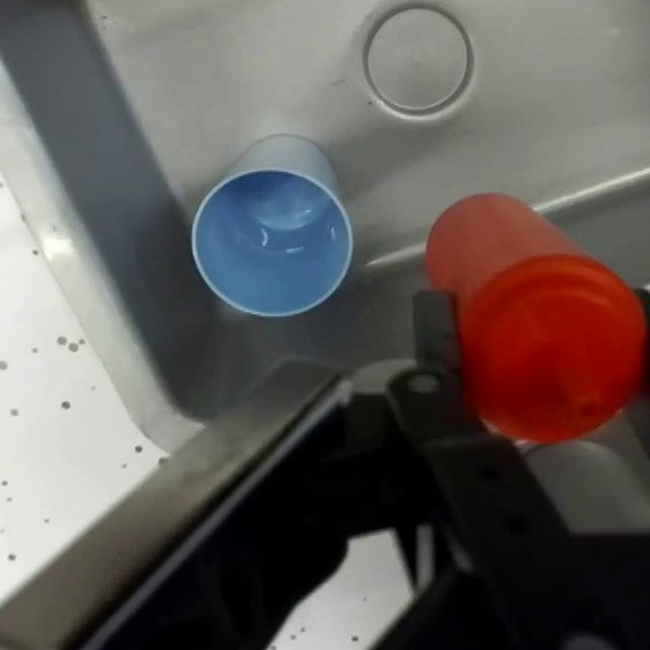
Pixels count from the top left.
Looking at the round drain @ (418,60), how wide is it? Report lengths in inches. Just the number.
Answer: 1.5
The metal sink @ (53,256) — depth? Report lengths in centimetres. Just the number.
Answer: 24.0
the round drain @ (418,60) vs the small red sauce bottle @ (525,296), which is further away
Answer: round drain
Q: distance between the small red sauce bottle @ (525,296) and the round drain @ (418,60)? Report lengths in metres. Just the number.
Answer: 0.173
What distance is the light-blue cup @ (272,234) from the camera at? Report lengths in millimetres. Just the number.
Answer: 287
